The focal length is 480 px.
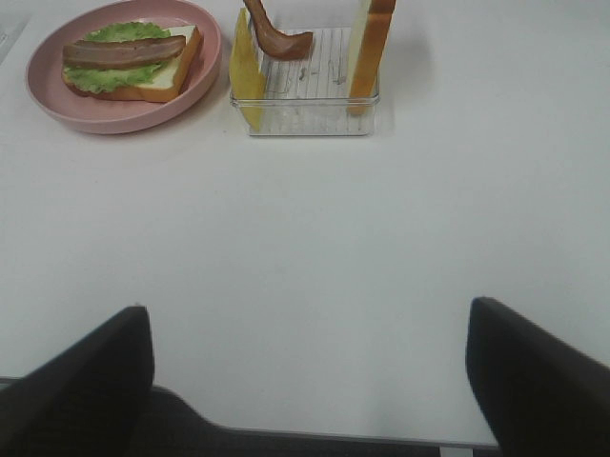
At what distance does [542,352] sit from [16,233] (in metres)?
0.434

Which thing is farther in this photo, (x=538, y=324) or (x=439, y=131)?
(x=439, y=131)

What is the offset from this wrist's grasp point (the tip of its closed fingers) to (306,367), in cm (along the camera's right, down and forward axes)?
(0.1, 7.6, 20.6)

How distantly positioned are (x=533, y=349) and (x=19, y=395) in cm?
9.1

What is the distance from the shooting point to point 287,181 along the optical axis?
421 millimetres

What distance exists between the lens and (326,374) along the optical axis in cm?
32.2

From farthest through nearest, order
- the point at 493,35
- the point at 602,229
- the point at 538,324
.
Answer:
the point at 493,35 > the point at 602,229 > the point at 538,324

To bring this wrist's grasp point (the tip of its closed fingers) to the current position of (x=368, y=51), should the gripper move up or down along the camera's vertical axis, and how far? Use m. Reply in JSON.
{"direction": "up", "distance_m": 0.163}

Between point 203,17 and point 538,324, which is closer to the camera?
point 538,324

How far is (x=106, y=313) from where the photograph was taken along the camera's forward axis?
36.2 centimetres

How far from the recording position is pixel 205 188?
42.4 centimetres

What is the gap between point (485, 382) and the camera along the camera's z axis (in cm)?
11.1

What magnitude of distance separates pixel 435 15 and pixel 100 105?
1.231 ft

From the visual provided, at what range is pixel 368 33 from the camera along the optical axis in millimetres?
384

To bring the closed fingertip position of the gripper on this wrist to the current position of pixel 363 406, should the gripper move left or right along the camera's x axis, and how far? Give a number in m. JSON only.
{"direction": "right", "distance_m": 0.038}

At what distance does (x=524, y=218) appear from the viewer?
379 millimetres

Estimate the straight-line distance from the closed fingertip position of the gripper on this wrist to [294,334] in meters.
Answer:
0.227

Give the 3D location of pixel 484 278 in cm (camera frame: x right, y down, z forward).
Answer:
(13.2, 5.0, 35.3)

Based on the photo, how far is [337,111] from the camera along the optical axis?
0.422 metres

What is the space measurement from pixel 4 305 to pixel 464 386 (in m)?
0.344

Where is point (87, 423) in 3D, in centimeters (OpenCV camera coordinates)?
(-3.9, 3.8, 8.7)

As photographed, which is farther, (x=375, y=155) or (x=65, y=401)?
(x=375, y=155)

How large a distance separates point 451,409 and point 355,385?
0.062 metres

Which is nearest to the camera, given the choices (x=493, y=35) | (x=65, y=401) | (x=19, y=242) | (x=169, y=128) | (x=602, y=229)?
(x=65, y=401)

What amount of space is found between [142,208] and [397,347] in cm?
24.3

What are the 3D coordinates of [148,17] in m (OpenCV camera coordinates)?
(-0.183, -0.226, 0.562)

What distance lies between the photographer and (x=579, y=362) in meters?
0.087
